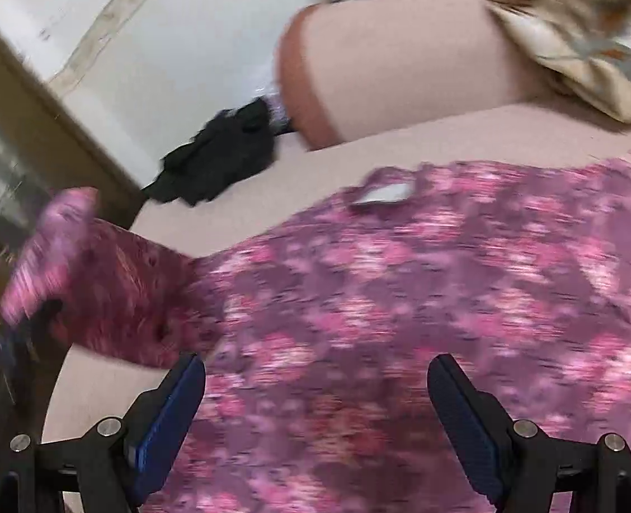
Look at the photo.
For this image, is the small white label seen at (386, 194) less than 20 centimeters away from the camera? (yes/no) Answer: no
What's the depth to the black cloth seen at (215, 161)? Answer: approx. 61 centimeters
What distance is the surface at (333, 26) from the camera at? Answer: approx. 50 centimeters
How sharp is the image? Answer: The image is somewhat soft, with blur most noticeable at the left side.
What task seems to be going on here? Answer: It looks like a gripper is being used to handle or fold the floral fabric.
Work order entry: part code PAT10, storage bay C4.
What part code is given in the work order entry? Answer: The part code is PAT10.
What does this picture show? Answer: A purple and pink floral garment or cloth is spread over a beige padded surface, with a black cloth, a cushion-like shape and a patterned cloth behind it and two gripper jaws in front.
